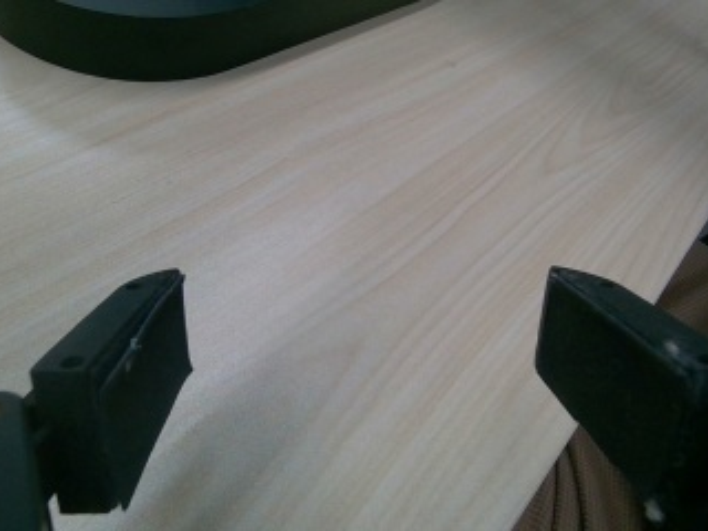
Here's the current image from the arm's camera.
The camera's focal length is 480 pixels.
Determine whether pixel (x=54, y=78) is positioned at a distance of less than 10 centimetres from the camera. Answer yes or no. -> No.
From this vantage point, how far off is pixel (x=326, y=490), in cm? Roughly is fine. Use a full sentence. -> The distance between the lens and pixel (x=326, y=490) is 13 centimetres.
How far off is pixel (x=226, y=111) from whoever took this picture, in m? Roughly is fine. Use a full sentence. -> The z-distance from the camera to pixel (x=226, y=111) is 0.20 metres.
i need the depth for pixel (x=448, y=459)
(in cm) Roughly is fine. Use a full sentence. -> From where the picture was taken, pixel (x=448, y=459) is about 15 centimetres away.
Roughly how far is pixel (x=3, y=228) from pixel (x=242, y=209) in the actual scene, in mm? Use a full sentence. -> The distance of pixel (x=3, y=228) from pixel (x=242, y=209) is about 78 millimetres.
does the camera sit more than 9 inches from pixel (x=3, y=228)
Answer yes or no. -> No.
